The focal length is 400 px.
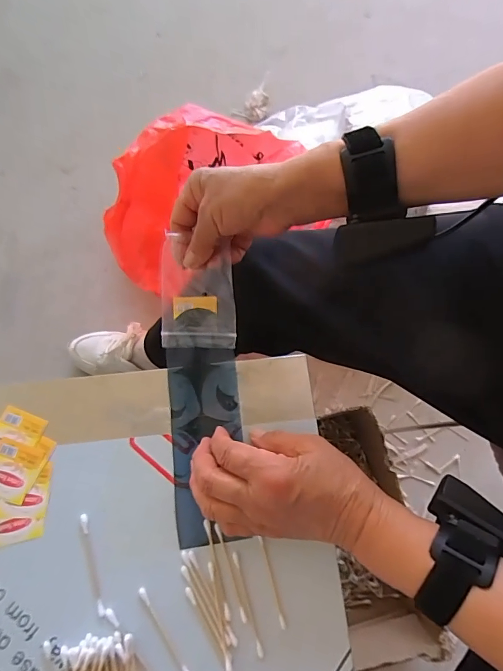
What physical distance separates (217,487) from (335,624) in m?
0.141

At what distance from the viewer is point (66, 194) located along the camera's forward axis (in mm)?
926

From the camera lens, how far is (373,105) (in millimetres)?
725

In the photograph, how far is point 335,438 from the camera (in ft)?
2.432

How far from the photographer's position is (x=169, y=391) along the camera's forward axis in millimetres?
353

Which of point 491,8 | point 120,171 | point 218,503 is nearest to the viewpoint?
point 218,503

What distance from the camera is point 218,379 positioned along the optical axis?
35.5 cm

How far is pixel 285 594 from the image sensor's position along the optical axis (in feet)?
1.006

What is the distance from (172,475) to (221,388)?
82 mm

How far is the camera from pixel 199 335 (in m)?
0.357

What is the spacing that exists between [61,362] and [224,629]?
26.40 inches

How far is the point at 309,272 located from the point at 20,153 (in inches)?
33.64

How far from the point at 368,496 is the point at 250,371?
0.140 m

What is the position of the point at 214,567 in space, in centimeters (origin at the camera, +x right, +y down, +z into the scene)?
(-2.8, 18.0, 31.0)

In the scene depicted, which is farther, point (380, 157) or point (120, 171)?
point (120, 171)

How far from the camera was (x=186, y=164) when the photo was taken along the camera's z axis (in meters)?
0.850

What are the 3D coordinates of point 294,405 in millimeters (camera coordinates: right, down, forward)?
(38, 62, 350)

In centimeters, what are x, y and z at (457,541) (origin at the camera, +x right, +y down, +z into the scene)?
(13.0, 13.0, 25.2)

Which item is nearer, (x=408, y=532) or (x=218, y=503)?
(x=408, y=532)

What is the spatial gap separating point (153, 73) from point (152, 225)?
0.646 m

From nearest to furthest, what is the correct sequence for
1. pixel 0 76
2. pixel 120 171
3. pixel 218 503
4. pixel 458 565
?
1. pixel 458 565
2. pixel 218 503
3. pixel 120 171
4. pixel 0 76

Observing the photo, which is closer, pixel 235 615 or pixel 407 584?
pixel 407 584

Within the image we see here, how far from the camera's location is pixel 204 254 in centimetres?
34.1
